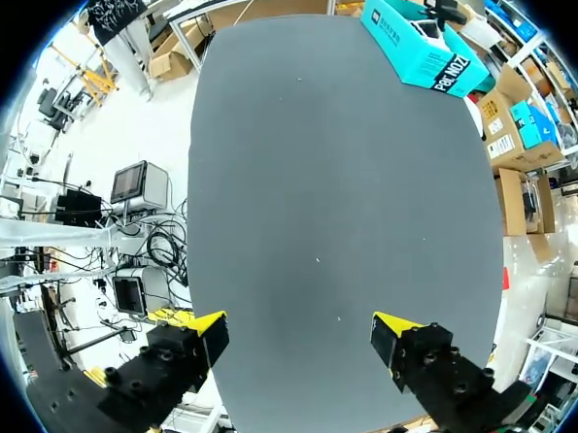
Measured from the camera, the point at column 137, row 249 is 0.941 m away.
Checking the point at column 230, row 124 against the point at column 426, row 256, the farther from the camera turns out to be the point at column 230, row 124.
From the viewpoint of this photo, the point at column 283, row 303 is 0.305 m away.
